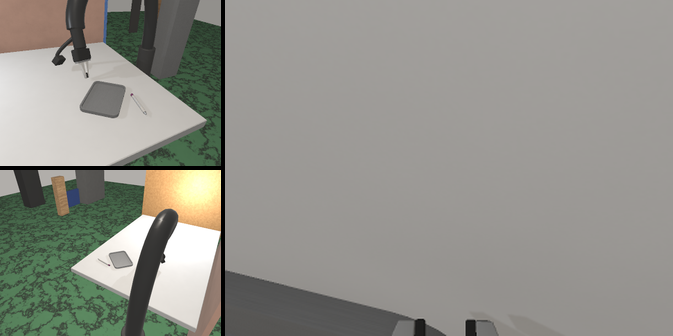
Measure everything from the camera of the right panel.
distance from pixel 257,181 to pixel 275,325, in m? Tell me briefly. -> Straight-line distance, pixel 257,181 to pixel 275,325: 0.134 m.
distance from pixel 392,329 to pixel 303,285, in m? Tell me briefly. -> Straight-line distance, pixel 392,329 to pixel 303,285: 0.031 m.
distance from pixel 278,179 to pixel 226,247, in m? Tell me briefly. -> Straight-line distance, pixel 278,179 to pixel 226,247: 0.062 m.
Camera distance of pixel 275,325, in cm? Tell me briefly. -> Relative to the camera, pixel 275,325 sits at a depth of 21.1 cm.
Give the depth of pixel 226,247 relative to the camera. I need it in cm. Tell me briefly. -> The camera is separated from pixel 226,247 by 14.4 cm.
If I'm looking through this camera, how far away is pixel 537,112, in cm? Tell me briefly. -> The distance between the lens and pixel 537,112 is 5.9 cm.
